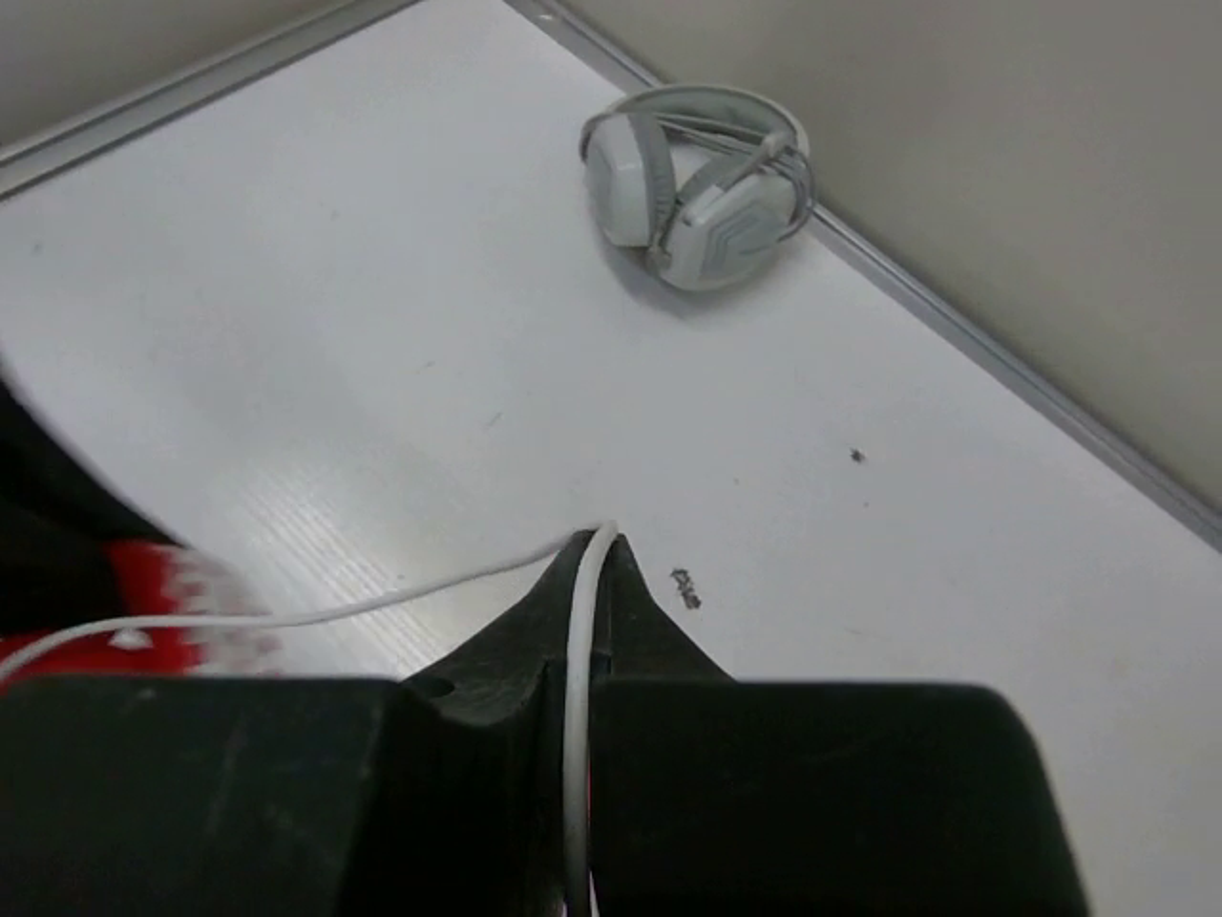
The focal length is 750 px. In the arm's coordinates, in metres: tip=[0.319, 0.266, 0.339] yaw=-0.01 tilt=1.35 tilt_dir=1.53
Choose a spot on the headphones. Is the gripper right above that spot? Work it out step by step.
Headphones: pixel (707, 234)
Going straight down, the gripper lands at: (554, 738)
Gap right in the image: about 0.088 m
Gap up in the image: about 0.323 m
Image right, in the arm's axes = (cos(yaw), sin(yaw)) = (cos(-0.01), sin(-0.01)) = (1.000, -0.010)
Image up, in the arm's axes = (-sin(yaw), cos(yaw)) = (0.010, 1.000)
Move = gap right * image right + gap up * image up = 0.088 * (1.000, -0.010) + 0.323 * (0.010, 1.000) = (0.091, 0.322) m
Target = tip + move = (0.319, 0.266) + (0.091, 0.322) = (0.410, 0.588) m
Distance to move = sqrt(0.091^2 + 0.322^2) = 0.335 m
Lined up (within 0.02 m)? 0.335 >= 0.02, so no
